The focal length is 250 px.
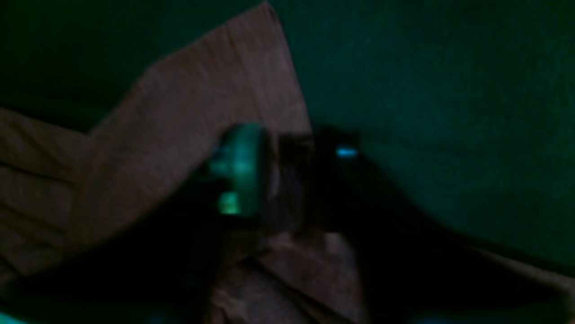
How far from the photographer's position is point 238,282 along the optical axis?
4.68 inches

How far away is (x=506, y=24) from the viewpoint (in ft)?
0.293

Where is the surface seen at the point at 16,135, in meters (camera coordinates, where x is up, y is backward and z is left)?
(0.016, -0.144, 0.161)

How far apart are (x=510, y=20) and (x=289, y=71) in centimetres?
8.4

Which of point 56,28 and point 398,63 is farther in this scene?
point 56,28

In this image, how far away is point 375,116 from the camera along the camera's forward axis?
0.345ft

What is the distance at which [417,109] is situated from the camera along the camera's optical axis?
0.101 m

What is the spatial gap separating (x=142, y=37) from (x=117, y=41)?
16 mm

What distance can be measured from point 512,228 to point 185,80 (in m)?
0.156

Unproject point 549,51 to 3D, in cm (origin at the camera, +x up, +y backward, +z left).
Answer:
(4.0, -8.8, -9.5)

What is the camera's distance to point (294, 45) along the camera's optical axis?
107 mm

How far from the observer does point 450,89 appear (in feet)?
0.319

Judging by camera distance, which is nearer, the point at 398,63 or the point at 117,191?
the point at 398,63

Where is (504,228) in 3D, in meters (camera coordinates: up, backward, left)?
(-0.028, -0.101, -0.090)

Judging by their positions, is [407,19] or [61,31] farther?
[61,31]

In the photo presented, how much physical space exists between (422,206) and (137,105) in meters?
0.147

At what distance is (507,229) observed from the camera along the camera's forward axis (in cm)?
10.1

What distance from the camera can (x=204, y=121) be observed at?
0.377 feet

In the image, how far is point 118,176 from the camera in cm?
13.3

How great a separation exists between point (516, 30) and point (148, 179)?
6.74 inches

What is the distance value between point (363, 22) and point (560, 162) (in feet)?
0.307
